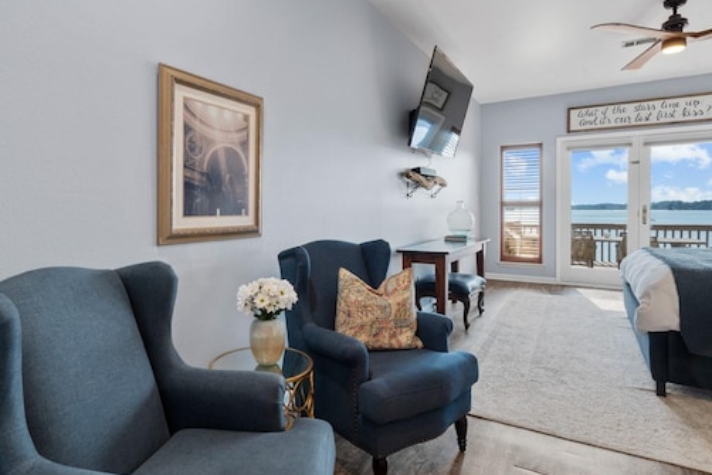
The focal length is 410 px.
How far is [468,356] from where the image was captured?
6.51ft

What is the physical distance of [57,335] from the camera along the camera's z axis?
1.02m

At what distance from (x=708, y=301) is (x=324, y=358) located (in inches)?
87.5

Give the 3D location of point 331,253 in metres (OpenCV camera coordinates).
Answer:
(-0.14, 0.08, 2.29)

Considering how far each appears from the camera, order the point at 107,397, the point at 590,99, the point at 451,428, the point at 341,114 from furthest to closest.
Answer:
the point at 590,99 > the point at 341,114 > the point at 451,428 > the point at 107,397

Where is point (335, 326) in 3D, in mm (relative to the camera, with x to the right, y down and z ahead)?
(-109, 445, 2102)

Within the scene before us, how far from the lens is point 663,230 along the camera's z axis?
5552 mm

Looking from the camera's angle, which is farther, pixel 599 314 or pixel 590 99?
pixel 590 99

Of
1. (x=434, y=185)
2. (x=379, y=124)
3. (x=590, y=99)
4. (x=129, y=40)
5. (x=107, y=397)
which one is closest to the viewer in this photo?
(x=107, y=397)

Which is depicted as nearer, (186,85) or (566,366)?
(186,85)

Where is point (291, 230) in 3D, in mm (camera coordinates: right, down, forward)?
(-376, -44, 2361)

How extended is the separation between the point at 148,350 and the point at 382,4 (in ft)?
9.95

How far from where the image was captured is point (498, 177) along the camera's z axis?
20.9 feet

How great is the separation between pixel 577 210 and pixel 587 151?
82 centimetres

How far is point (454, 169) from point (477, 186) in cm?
122

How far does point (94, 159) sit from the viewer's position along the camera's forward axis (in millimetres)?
1329

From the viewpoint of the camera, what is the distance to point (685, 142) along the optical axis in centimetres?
532

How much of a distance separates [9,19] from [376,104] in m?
2.56

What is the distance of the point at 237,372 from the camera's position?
134 centimetres

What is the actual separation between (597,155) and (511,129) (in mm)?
1167

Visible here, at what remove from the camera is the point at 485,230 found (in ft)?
21.2

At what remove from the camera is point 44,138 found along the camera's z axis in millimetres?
1187

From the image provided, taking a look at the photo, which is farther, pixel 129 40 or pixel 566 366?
pixel 566 366
